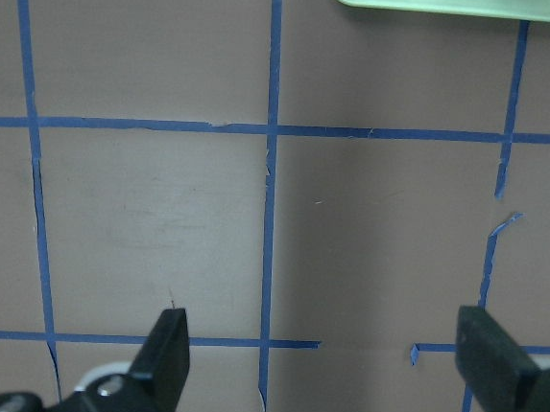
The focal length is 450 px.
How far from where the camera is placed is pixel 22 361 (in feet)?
1.682

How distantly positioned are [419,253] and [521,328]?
0.491 ft

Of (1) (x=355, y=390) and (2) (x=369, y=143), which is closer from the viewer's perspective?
(2) (x=369, y=143)

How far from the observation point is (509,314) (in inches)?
19.25

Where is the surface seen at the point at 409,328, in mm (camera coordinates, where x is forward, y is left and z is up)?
(495, -150, -136)

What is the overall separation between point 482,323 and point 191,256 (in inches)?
14.99

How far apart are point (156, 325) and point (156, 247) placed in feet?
1.165

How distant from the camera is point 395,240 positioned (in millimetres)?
473

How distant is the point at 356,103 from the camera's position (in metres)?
0.443

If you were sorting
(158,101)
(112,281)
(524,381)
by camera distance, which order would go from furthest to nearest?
(112,281) > (158,101) > (524,381)

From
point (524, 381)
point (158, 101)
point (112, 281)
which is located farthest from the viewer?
point (112, 281)

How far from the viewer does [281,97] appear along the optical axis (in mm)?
443

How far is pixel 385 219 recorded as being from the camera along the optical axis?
468 mm

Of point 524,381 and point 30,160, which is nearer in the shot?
point 524,381

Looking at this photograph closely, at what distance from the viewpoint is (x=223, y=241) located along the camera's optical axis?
18.64 inches

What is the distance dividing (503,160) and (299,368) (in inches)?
12.38

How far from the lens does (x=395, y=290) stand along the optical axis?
1.592 feet

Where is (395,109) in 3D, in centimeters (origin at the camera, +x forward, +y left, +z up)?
(44.3, -12.0, 9.6)

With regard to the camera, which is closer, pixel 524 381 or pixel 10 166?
pixel 524 381

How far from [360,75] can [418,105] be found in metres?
0.066

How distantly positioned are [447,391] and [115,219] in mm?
418

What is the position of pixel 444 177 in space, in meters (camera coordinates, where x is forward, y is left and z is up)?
(0.457, -0.175, 0.029)

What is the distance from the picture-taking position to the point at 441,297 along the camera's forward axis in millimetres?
486
